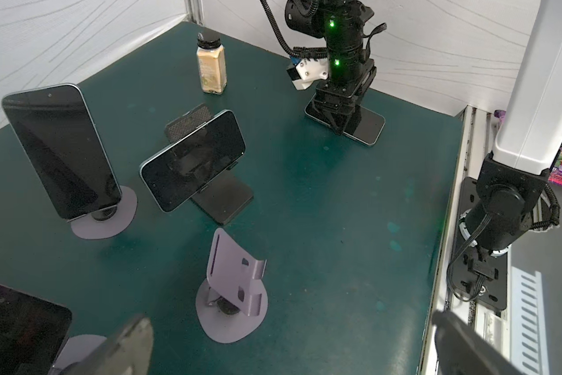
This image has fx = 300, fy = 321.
### Which side of the phone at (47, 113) would you tap to send it away from the middle of the picture, left or right?
right

### Coming at the phone from the side nearest the gripper: is that from the left or right in the image?
right

